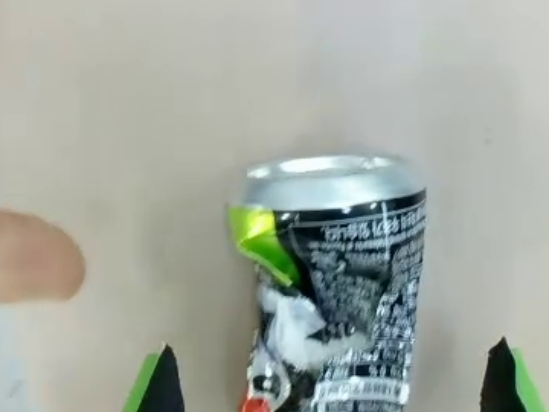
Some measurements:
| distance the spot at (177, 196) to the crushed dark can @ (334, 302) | 6.3 cm |
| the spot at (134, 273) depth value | 17.0 cm |
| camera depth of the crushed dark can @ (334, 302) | 12.6 cm |
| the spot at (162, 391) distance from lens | 12.7 cm |
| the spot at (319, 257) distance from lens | 12.2 cm |
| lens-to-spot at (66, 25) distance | 15.3 cm |
